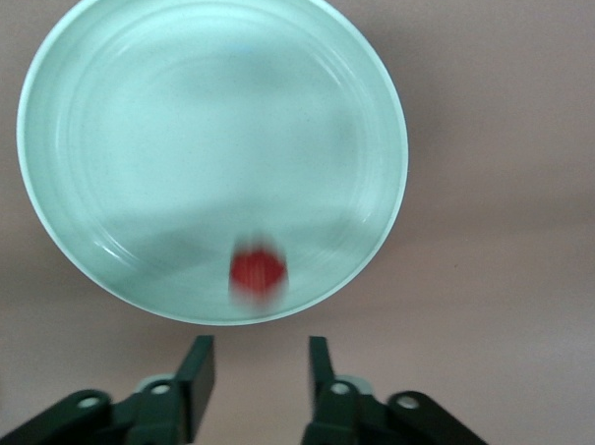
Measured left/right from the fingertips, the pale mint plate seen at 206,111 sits 3.1 centimeters left.
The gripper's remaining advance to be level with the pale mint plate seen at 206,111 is 4.7 centimeters.
